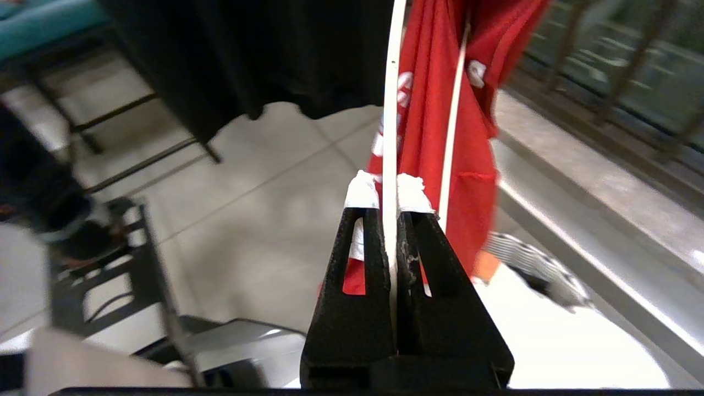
**Given pixel (636, 142) and the black cloth at (275, 55), return the one farther from the camera.**
pixel (636, 142)

**i need the depth for pixel (302, 214)
Report lengths in mm. A rough figure will do.**
1111 mm

**Q: distance between the black cloth at (275, 55) and pixel (302, 214), in mm? A rough figure will do.**
638 mm

**Tell me if pixel (132, 309) is nearer to the camera than 1000 mm.**
yes

